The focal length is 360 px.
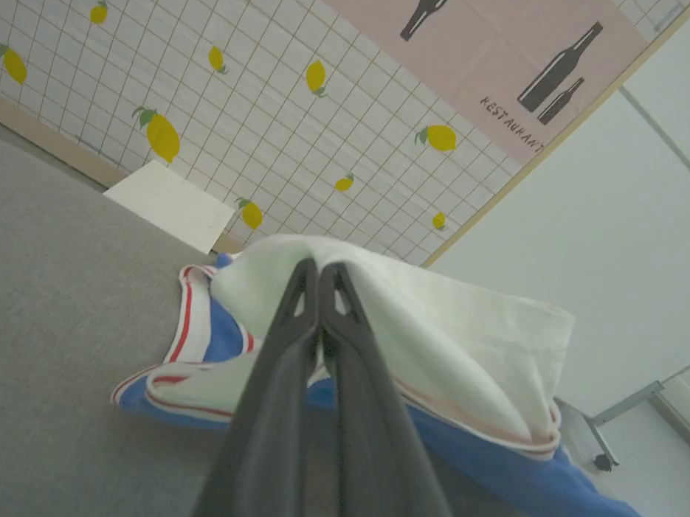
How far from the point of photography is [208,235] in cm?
72.7

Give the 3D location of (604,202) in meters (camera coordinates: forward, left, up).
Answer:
(1.064, -0.726, 0.160)

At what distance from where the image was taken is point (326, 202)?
84.7 cm

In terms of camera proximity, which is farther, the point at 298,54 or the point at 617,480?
the point at 617,480

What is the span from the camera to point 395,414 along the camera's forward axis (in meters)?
0.063

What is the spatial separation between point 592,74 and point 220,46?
28.48 inches

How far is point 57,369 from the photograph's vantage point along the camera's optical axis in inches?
7.80

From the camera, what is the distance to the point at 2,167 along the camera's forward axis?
28.0cm

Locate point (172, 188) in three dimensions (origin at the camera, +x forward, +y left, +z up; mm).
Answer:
(760, 386, 159)

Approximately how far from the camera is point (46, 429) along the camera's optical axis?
176mm

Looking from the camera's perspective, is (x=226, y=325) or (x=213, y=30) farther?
(x=213, y=30)

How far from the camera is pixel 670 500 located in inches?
67.32

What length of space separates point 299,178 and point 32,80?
62.4 cm

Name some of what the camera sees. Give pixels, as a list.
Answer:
- white sleeve (426, 324)

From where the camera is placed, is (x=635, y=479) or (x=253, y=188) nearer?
(x=253, y=188)

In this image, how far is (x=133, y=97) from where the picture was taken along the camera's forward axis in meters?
0.705

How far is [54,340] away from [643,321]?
163.6 centimetres

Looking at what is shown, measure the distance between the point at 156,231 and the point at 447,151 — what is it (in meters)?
0.635
